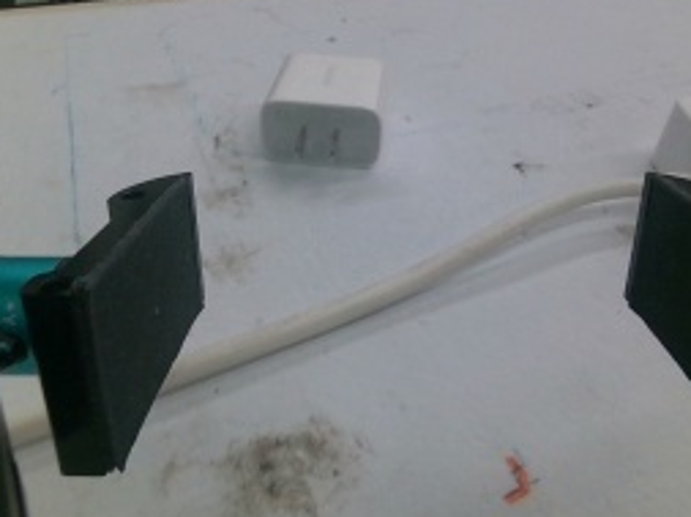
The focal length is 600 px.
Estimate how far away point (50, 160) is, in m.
0.239
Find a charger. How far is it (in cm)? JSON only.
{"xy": [323, 110], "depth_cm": 22.6}
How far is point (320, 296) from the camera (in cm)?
18.5
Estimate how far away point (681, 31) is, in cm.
38.9
